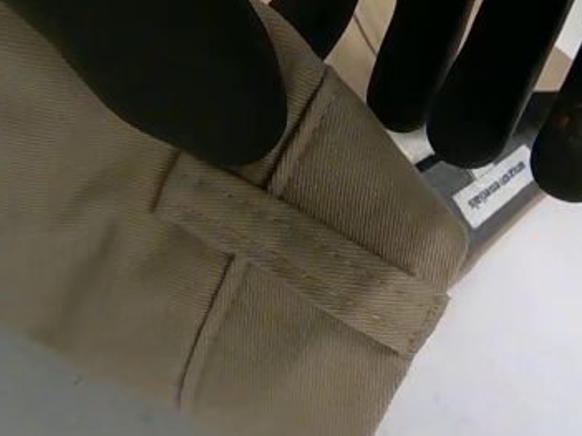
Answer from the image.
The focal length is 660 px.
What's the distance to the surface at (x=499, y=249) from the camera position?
279 mm.
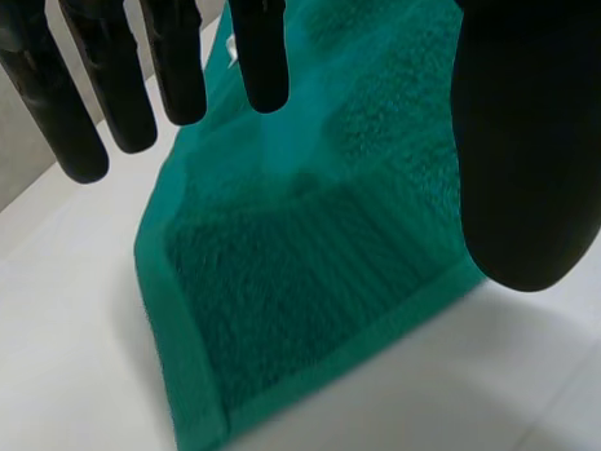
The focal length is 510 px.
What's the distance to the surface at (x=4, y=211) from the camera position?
507 mm.
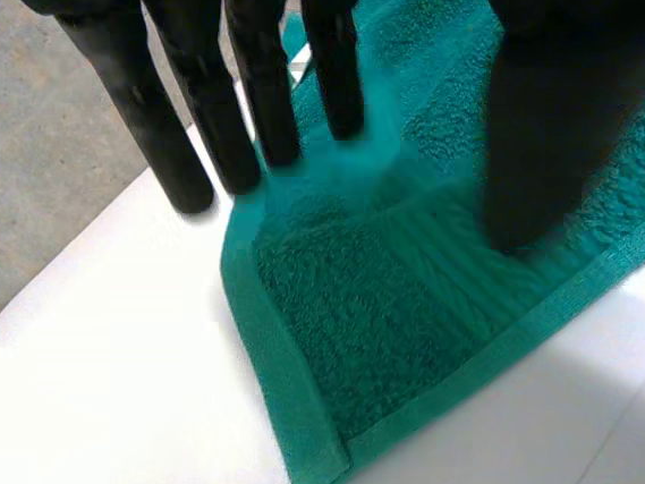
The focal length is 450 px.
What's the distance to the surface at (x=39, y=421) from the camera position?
275 mm.
